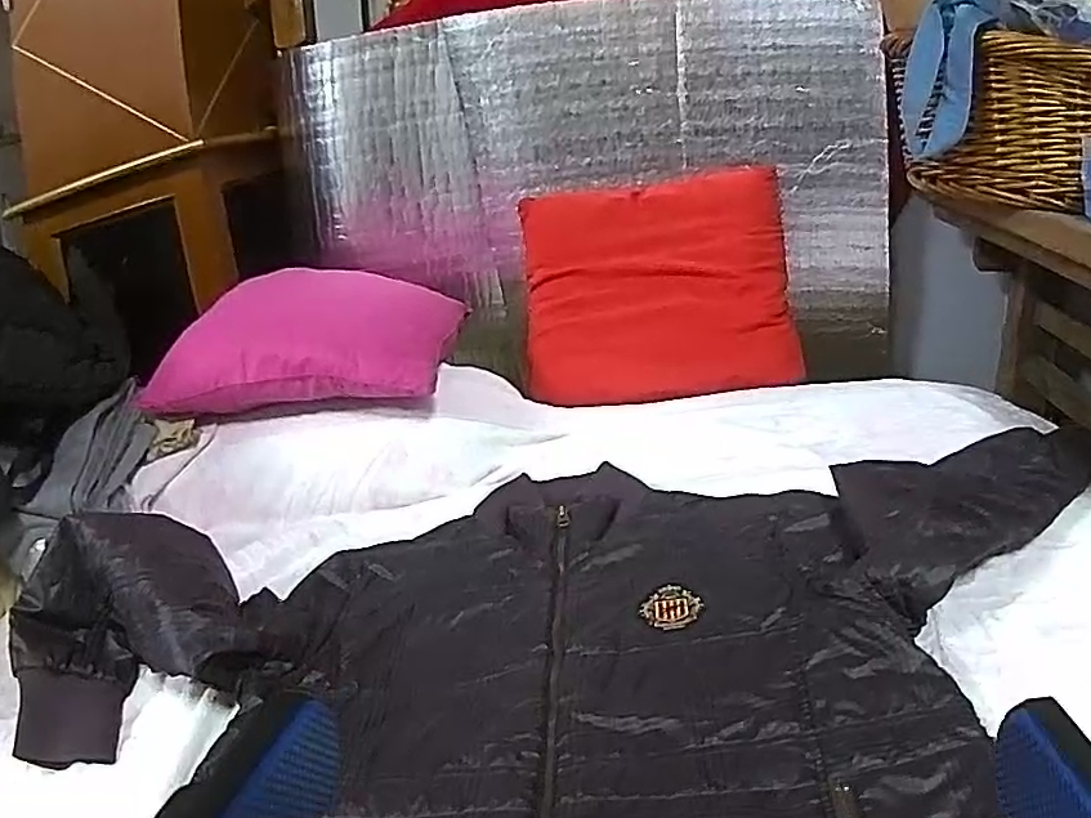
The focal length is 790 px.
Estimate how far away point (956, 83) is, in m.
0.829
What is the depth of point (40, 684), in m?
0.498
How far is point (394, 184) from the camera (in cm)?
126.7
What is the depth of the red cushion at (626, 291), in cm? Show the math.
True size ≈ 41.0 cm
Edge pixels: (527, 303), (785, 273)
Size in the image = √((785 - 527)² + (303 - 273)²) = 260 px
Depth = focal length × true size / size in the image = 790 × 41.0 / 260 = 124.6 cm
